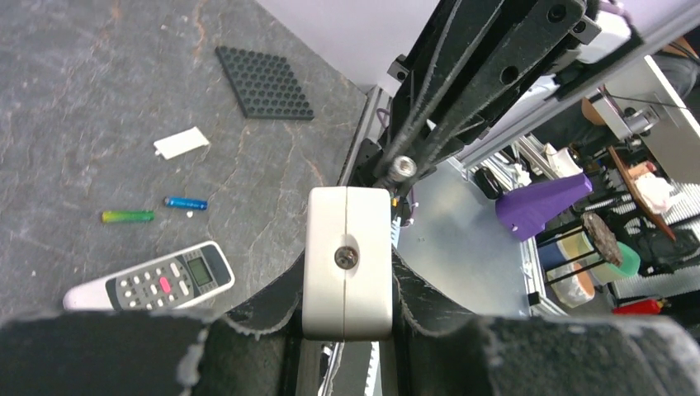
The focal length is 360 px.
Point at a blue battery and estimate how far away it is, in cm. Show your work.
Position in the image: (173, 201)
Edge pixels: (164, 201), (207, 205)
Span in the image = √((207 - 164)² + (205 - 201)²) = 43 px
Physical span ≈ 4.4 cm
Distance from the camera = focal length · physical span / span in the image = 360 · 4.4 / 43 = 36.8 cm
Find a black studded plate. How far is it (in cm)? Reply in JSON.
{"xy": [271, 96], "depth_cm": 54.9}
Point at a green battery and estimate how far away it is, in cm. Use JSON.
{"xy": [112, 216], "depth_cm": 32.7}
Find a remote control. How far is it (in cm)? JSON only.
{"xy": [178, 280], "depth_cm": 32.9}
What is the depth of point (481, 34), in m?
0.176
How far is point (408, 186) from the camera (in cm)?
18.3
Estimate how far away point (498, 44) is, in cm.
17.6
